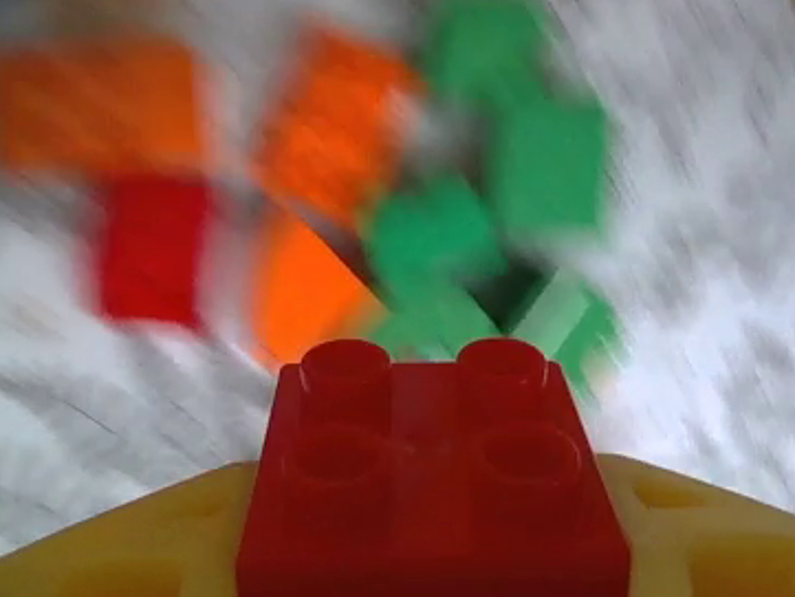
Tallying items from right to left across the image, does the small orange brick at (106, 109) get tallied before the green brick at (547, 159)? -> no
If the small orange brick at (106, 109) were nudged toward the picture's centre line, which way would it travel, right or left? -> right
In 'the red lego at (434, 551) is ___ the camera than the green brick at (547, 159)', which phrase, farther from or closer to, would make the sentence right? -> closer to
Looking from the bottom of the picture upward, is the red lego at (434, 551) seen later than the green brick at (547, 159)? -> no
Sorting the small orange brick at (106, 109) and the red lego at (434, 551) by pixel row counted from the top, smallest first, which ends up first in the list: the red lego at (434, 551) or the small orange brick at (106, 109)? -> the small orange brick
